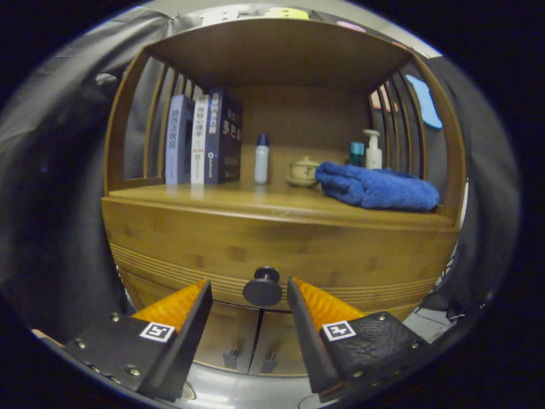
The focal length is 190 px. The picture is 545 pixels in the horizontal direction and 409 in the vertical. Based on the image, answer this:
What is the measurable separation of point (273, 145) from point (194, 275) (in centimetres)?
44.0

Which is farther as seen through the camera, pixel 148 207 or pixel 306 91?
pixel 306 91

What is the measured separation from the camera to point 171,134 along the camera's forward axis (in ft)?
1.105

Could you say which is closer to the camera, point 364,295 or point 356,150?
point 364,295

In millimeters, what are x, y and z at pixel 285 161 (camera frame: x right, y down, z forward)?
(38, -139, 515)

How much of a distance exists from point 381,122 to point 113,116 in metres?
0.649

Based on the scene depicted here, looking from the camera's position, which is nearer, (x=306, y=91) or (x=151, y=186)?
(x=151, y=186)

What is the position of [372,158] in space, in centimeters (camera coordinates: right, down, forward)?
(24.7, -12.9, 39.8)

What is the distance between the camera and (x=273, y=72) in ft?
1.286

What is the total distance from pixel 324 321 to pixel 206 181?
1.208 ft

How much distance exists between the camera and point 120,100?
0.592ft

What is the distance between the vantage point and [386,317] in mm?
64

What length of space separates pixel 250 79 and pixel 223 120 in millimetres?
231

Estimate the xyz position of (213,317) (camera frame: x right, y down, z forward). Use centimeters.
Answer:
(-7.6, 17.6, 19.9)

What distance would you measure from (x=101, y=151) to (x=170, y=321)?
0.669m

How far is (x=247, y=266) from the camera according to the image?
186mm

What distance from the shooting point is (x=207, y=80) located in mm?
418

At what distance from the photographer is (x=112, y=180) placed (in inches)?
8.40

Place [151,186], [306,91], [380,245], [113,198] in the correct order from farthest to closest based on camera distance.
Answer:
1. [306,91]
2. [151,186]
3. [113,198]
4. [380,245]

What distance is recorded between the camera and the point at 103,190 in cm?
41.6

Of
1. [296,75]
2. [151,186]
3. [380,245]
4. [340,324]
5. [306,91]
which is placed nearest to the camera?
[340,324]

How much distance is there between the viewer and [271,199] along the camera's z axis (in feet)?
0.742

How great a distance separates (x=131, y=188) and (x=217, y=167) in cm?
18.2
